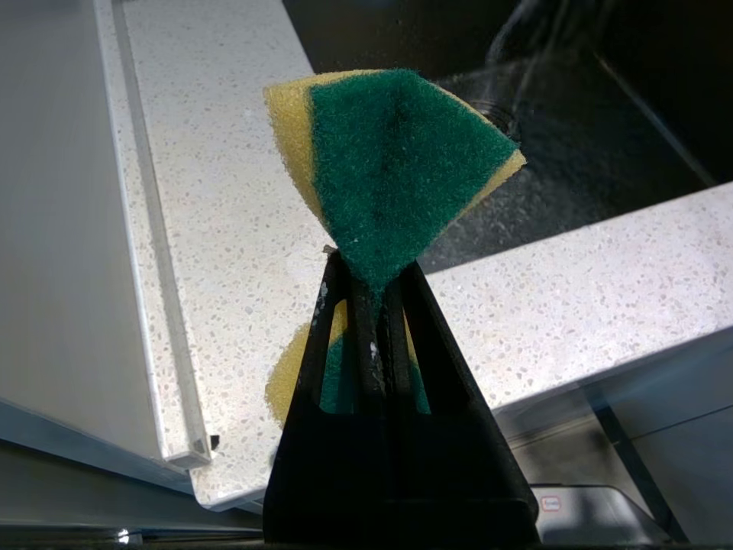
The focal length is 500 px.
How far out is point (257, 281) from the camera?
1.138 ft

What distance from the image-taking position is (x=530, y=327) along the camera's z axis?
32.9cm

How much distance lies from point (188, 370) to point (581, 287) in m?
0.262

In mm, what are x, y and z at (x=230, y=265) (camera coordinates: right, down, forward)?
(-98, -7, 353)

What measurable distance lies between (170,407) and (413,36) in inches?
23.50

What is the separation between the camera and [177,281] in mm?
344

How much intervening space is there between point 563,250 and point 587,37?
0.579m

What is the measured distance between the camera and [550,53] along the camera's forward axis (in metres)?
0.773

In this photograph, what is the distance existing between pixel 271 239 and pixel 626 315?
245 millimetres

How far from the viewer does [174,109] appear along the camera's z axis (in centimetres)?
43.0

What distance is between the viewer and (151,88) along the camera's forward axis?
1.457 feet

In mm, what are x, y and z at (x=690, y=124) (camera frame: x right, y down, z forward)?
(434, -203, 704)

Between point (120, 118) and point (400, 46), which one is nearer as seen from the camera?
point (120, 118)

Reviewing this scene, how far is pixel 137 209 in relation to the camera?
32.4 cm

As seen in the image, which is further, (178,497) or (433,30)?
(433,30)

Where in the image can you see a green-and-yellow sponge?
(391,165)

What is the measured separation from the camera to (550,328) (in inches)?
12.98

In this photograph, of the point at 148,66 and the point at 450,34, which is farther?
the point at 450,34
